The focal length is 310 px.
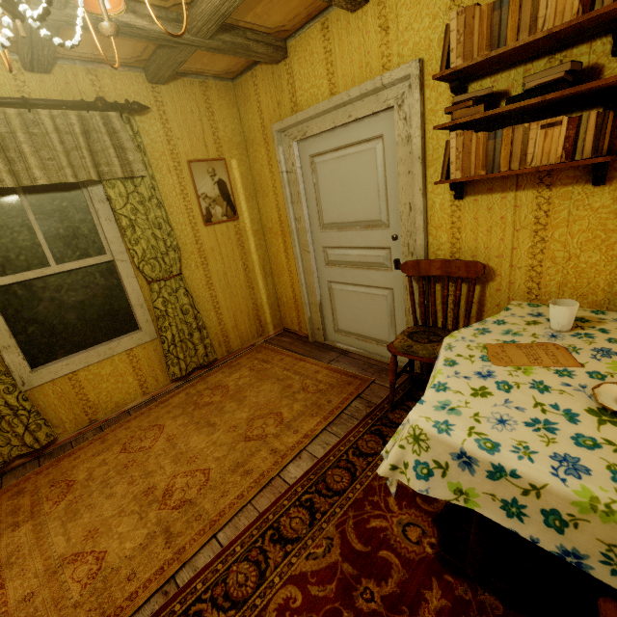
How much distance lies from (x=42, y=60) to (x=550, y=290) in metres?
3.65

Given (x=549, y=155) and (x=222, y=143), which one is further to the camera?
(x=222, y=143)

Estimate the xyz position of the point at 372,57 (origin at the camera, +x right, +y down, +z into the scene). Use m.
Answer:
(0.45, -1.75, 2.15)

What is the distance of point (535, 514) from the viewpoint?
2.91 ft

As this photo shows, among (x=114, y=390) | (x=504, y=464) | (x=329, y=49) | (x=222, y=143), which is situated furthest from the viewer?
(x=222, y=143)

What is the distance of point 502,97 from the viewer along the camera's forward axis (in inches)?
68.1

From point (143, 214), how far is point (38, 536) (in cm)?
240

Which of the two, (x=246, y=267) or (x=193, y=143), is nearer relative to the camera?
(x=193, y=143)

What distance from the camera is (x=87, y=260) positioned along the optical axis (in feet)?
8.71

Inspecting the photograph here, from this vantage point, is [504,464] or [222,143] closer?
[504,464]

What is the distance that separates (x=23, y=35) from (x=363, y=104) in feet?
6.89

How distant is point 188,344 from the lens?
3.24 meters

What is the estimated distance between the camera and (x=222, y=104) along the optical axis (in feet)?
10.5

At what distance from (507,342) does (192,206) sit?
296 cm

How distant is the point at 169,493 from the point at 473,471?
1.90m

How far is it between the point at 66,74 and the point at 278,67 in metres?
1.67

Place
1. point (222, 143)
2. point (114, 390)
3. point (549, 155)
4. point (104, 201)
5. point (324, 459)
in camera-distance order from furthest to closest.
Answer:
point (222, 143) > point (114, 390) > point (104, 201) > point (324, 459) > point (549, 155)

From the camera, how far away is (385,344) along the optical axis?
10.2 feet

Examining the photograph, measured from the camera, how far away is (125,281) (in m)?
2.83

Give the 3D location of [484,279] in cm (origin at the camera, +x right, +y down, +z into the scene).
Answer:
(122, -20, 213)

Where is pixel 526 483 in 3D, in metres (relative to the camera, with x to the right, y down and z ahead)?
(0.63, 0.50, 0.88)

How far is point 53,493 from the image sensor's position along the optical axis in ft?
7.14

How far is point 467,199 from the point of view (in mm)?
2037
